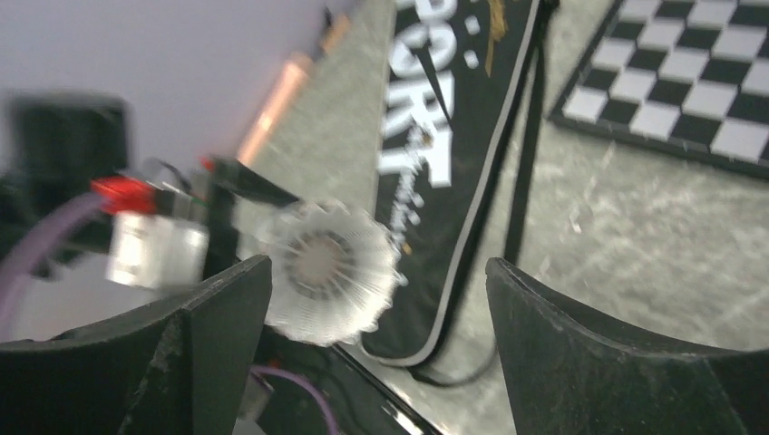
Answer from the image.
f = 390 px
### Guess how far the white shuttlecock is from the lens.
190 millimetres

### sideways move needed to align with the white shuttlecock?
27 millimetres to the left

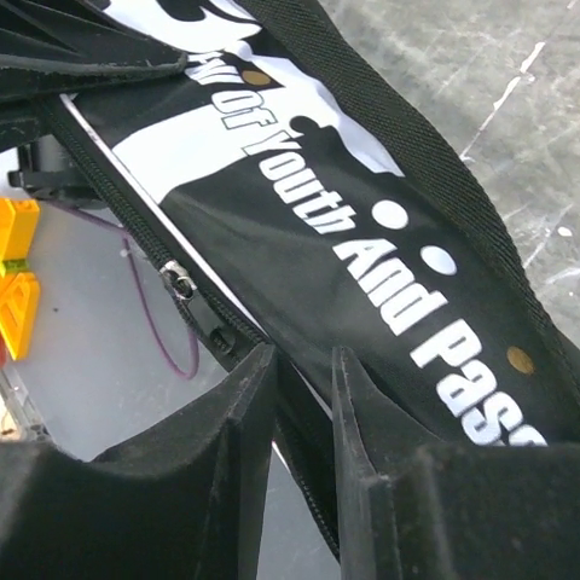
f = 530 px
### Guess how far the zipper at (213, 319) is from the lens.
153 millimetres

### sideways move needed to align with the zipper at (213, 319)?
26 millimetres to the left

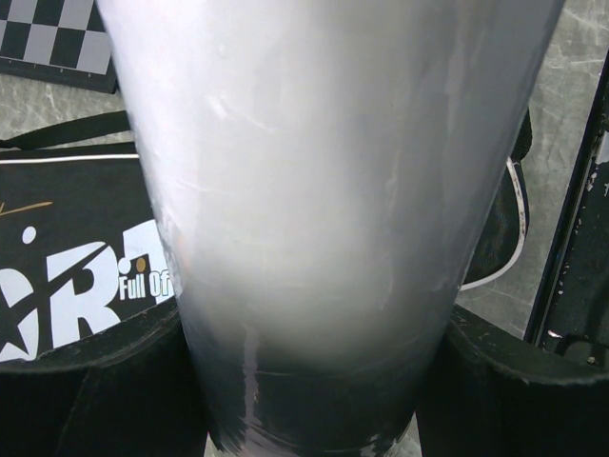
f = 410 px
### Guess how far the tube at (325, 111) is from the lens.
49 millimetres

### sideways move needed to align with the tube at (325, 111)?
5 millimetres to the right

